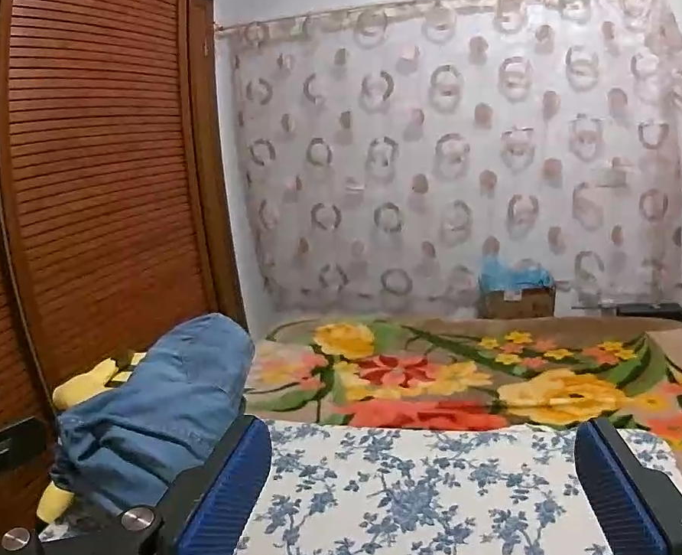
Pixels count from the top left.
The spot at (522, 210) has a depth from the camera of 2.0 m.
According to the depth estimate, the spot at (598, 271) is 2.0 m from the camera.
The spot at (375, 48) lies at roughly 2.1 m from the camera.
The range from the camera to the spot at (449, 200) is 2.1 m.
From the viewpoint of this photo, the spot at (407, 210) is 2.2 m away.
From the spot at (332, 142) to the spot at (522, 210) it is 0.9 m.
